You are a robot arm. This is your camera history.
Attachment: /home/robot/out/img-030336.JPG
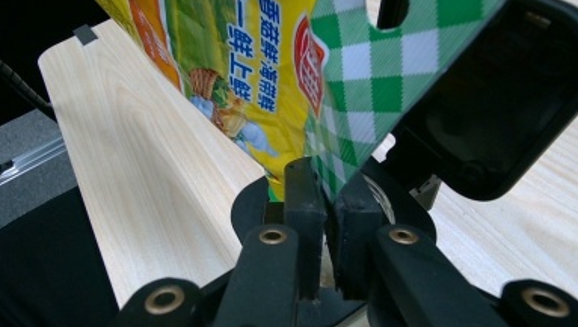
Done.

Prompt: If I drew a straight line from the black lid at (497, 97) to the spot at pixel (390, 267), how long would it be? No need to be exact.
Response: 3 in

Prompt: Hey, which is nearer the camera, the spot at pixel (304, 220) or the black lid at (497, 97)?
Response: the spot at pixel (304, 220)

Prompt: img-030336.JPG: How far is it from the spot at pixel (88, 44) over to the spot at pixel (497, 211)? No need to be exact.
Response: 19 in

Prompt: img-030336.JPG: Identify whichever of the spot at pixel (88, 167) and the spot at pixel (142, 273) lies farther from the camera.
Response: the spot at pixel (88, 167)

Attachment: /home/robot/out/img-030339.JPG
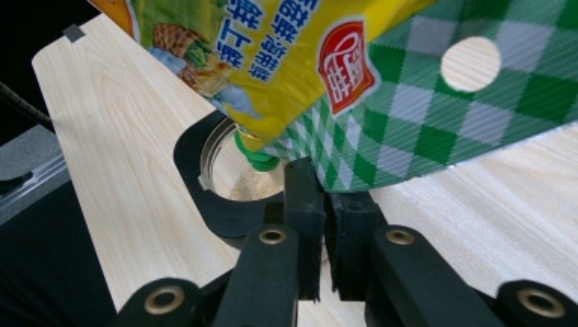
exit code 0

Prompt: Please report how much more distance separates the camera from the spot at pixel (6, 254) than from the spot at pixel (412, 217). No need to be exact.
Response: 6 in

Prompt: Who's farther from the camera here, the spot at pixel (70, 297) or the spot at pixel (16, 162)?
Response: the spot at pixel (16, 162)

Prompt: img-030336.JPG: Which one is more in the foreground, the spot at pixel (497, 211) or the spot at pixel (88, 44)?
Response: the spot at pixel (497, 211)

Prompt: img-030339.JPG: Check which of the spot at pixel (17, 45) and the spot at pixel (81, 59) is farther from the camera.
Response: the spot at pixel (17, 45)

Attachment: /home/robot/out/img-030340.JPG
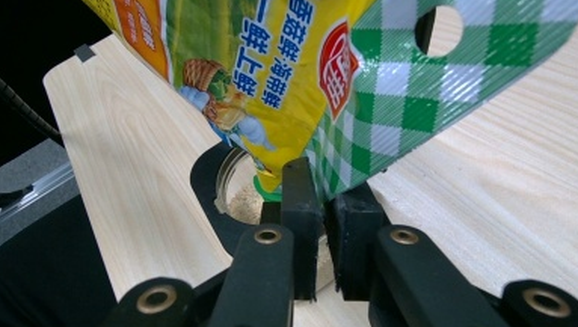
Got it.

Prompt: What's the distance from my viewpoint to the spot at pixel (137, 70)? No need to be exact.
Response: 16 in

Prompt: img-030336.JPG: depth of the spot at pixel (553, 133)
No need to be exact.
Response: 4 in

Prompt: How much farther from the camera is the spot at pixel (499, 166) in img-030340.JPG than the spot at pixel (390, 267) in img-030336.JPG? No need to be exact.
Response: 6 in

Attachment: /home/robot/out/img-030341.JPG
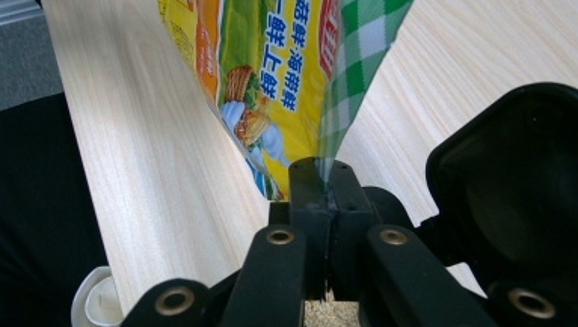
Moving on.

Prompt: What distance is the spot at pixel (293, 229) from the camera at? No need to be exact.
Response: 3 in

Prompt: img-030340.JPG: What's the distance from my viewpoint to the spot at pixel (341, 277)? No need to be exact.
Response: 3 in

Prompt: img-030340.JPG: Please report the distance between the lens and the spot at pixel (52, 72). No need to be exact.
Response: 18 in

